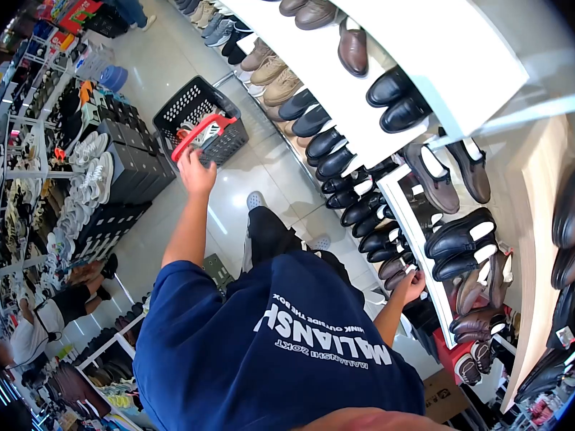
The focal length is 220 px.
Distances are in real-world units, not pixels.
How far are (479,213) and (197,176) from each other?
844 millimetres

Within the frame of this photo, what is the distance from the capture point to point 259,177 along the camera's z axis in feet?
4.784

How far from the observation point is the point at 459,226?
52.9cm

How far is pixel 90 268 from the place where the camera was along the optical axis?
1.277 metres

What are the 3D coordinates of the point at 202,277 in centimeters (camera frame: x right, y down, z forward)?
(-16.0, 11.6, 38.2)

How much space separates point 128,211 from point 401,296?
5.483ft

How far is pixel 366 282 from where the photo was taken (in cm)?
145.3

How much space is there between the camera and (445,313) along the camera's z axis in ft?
2.098

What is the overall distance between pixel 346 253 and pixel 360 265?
137 millimetres

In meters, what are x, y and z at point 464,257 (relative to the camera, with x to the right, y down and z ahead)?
(0.573, 0.130, 0.534)

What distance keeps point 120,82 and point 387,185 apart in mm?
2198

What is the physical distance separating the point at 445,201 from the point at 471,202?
0.418 ft

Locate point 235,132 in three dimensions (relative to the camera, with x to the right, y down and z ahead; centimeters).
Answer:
(-27.2, -44.0, 108.0)

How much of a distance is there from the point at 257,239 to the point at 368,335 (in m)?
0.495

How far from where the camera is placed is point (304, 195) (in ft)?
4.794

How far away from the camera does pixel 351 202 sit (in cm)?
109.9

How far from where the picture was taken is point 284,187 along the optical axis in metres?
1.439

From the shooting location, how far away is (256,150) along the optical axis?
4.729 ft
